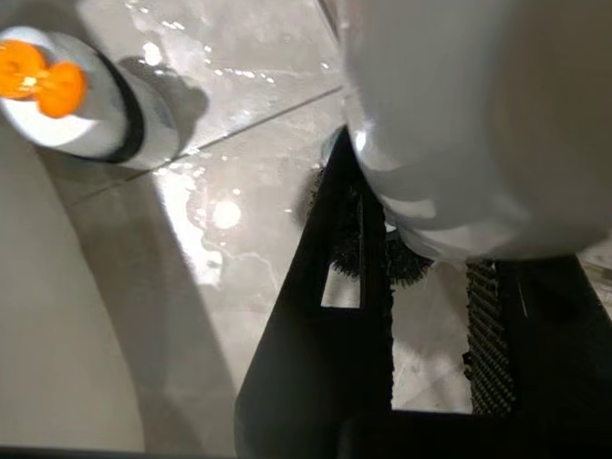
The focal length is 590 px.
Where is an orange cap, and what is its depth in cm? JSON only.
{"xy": [16, 77], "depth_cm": 29.5}
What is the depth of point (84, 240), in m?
0.544
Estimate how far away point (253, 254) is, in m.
0.566
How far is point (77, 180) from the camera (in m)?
0.544
